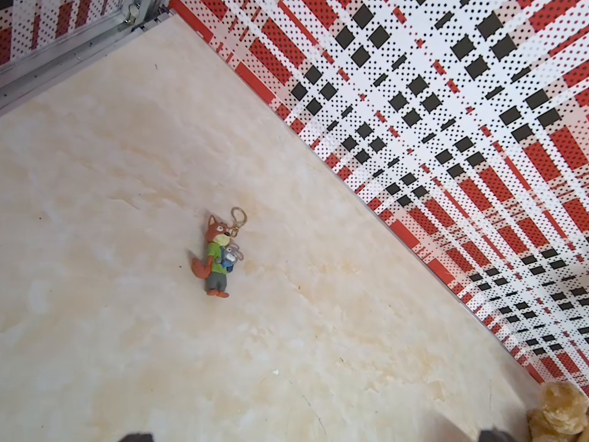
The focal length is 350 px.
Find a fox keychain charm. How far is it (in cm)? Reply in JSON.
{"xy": [223, 254], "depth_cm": 36.0}
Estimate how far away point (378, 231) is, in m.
0.602
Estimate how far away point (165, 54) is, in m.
0.433
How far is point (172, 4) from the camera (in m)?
0.496
